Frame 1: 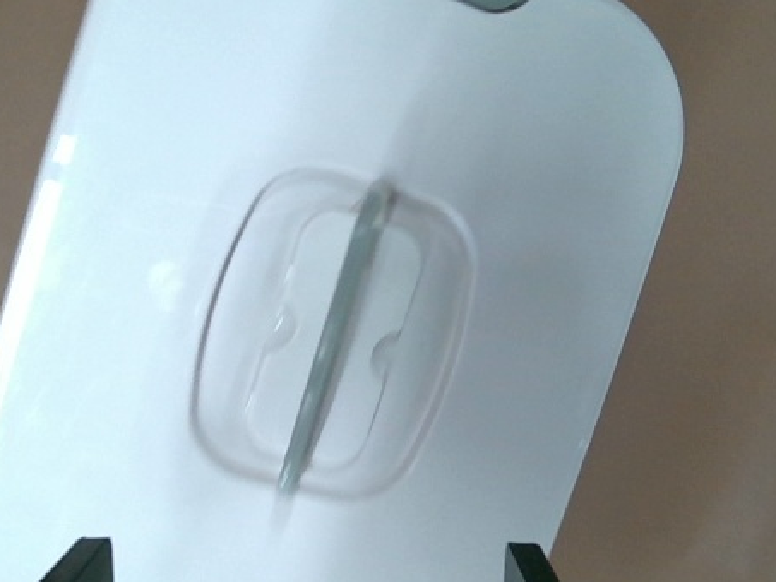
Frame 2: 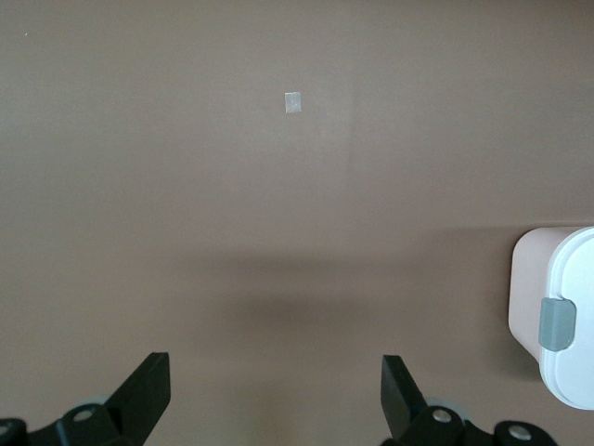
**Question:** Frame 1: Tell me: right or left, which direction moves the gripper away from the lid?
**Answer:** Right

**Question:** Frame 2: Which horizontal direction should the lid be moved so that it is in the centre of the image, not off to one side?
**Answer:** Left

